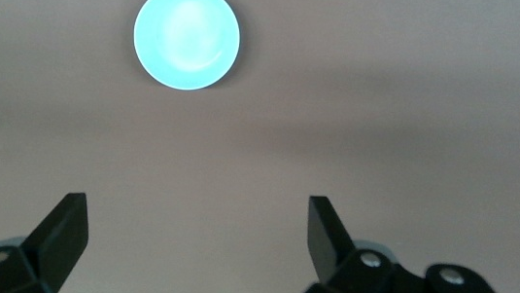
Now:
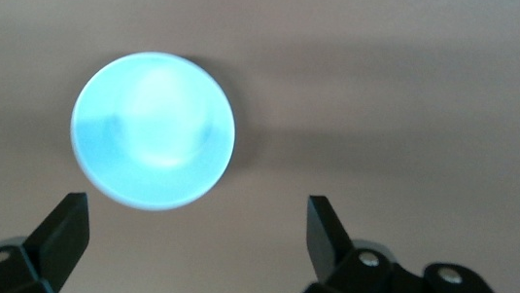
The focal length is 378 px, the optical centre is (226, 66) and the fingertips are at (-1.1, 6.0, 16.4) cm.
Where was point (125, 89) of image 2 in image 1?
[164, 15]
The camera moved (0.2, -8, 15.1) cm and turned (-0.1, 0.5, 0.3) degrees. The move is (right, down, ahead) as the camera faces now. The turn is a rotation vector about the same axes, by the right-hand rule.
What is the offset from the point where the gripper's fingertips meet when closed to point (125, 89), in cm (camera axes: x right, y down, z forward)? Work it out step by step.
Match in image 1: (164, 15)
Lens distortion: small
With the camera's turn undone = (164, 15) rotated by (0.1, -0.5, -0.3) degrees = (160, 15)
Disparity in y = 15 − 89 = -74 px
Pixels from centre = 15 − 66 = -51 px
Depth = (focal length × move down − pixels from centre × move ahead) ÷ disparity = (378 × (-8) − (-51) × 15.1) ÷ (-74) = (-3024 − (-770.1)) ÷ (-74) = -2253.9 ÷ (-74) = 30.5 cm
Right of the camera = (x − centre x) × depth ÷ focal length = (125 − 226) × 30.5 ÷ 378 = -8.1 cm
Down from the camera = (y − centre y) × depth ÷ focal length = (89 − 66) × 30.5 ÷ 378 = 1.9 cm
Offset = (right, down, depth) − fingertips = (-8.1, 1.9, 30.5) − (-1.1, 6.0, 16.4) = (-7.0, -4.1, 14.1) cm
Would the fingertips close on that exact spot? no
